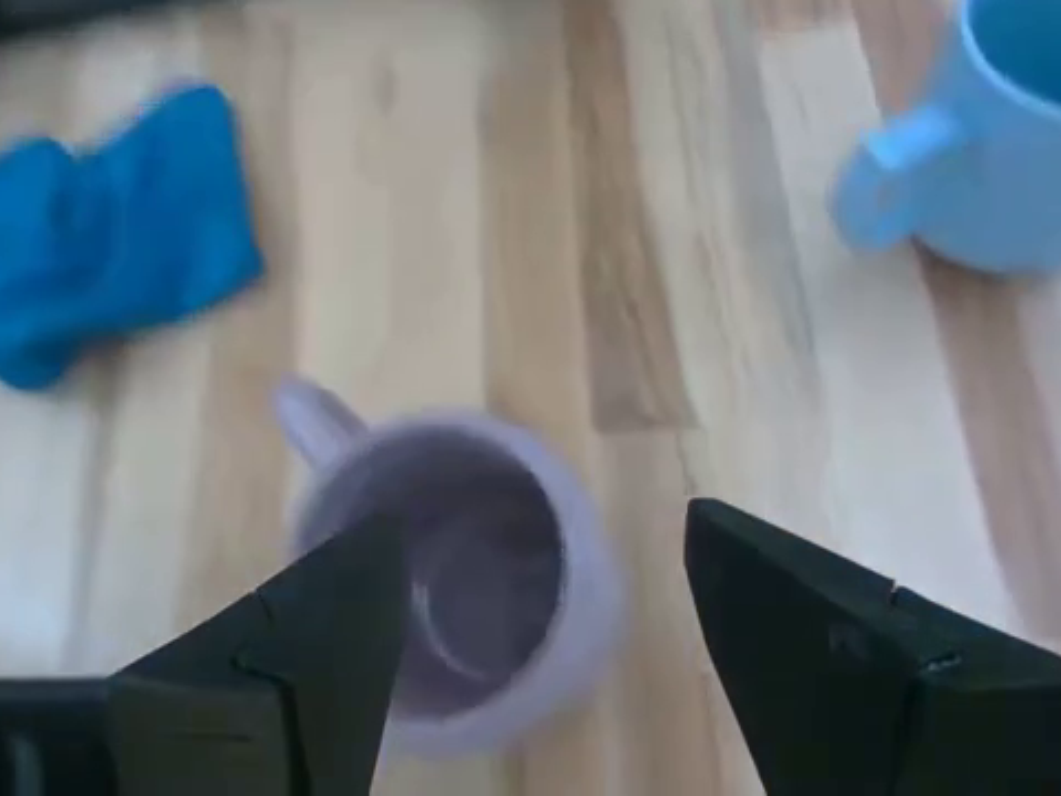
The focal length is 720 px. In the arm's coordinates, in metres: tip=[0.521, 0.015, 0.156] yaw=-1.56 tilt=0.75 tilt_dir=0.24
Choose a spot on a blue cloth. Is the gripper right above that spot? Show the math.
Blue cloth: pixel (109, 246)
Going straight down, the gripper lands at: (579, 574)
Offset right in the image ≈ -0.221 m
Offset up in the image ≈ 0.169 m
Image right, in the arm's axes = (cos(yaw), sin(yaw)) = (cos(-1.56), sin(-1.56)) = (0.011, -1.000)
Image up, in the arm's axes = (-sin(yaw), cos(yaw)) = (1.000, 0.011)
Move = offset right × image right + offset up × image up = -0.221 × (0.011, -1.000) + 0.169 × (1.000, 0.011) = (0.167, 0.223) m
Goal = tip + move = (0.521, 0.015) + (0.167, 0.223) = (0.688, 0.238) m
Distance to move = √(0.167² + 0.223²) = 0.279 m
Lined up (within 0.02 m)? 0.279 ≥ 0.02, so no
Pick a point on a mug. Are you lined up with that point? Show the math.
Mug: pixel (1028, 162)
Going straight down, the gripper lands at: (579, 574)
Offset right in the image ≈ 0.137 m
Offset up in the image ≈ 0.121 m
Image right, in the arm's axes = (cos(yaw), sin(yaw)) = (cos(-1.56), sin(-1.56)) = (0.011, -1.000)
Image up, in the arm's axes = (-sin(yaw), cos(yaw)) = (1.000, 0.011)
Move = offset right × image right + offset up × image up = 0.137 × (0.011, -1.000) + 0.121 × (1.000, 0.011) = (0.123, -0.136) m
Goal = tip + move = (0.521, 0.015) + (0.123, -0.136) = (0.644, -0.121) m
Distance to move = √(0.123² + (-0.136)²) = 0.183 m
Lined up (within 0.02 m)? 0.183 ≥ 0.02, so no
